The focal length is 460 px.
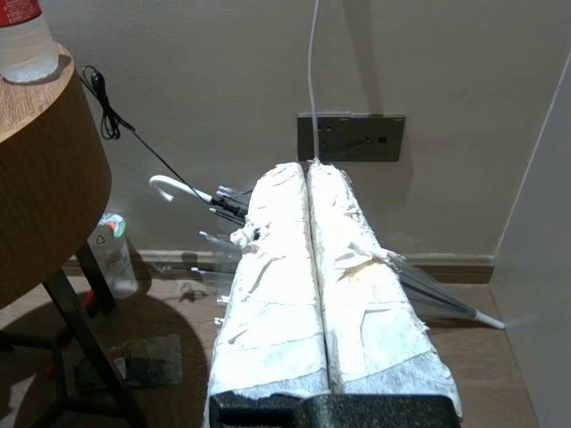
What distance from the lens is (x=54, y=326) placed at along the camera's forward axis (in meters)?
0.95

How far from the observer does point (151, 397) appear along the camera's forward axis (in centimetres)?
83.1

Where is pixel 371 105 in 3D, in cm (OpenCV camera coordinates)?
(13.9, -17.5, 73.5)

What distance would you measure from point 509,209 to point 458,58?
1.124ft

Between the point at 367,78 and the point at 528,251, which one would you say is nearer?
the point at 367,78

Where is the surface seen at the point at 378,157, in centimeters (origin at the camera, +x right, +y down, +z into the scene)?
(16.2, -9.9, 79.7)

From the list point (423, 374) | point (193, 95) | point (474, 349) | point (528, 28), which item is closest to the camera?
point (423, 374)

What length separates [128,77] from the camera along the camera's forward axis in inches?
28.11

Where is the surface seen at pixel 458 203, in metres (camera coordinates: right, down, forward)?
(0.328, -0.020, 0.873)

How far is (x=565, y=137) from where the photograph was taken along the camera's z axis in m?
0.68

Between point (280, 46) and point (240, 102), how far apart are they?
116 mm

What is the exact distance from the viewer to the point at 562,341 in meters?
0.71

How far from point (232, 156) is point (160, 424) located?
49.1cm

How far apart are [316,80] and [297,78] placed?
0.03 metres

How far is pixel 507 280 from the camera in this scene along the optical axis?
911 millimetres

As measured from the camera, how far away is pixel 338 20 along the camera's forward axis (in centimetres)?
64.1

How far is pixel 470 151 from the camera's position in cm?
78.9

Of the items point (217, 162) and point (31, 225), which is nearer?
point (31, 225)

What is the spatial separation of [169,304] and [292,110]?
515 mm

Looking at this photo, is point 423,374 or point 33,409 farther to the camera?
point 33,409

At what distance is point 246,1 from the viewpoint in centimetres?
62.6

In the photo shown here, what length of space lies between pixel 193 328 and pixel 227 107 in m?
0.47

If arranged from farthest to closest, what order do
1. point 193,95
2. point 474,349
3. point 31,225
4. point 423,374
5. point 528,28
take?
point 474,349
point 193,95
point 528,28
point 31,225
point 423,374
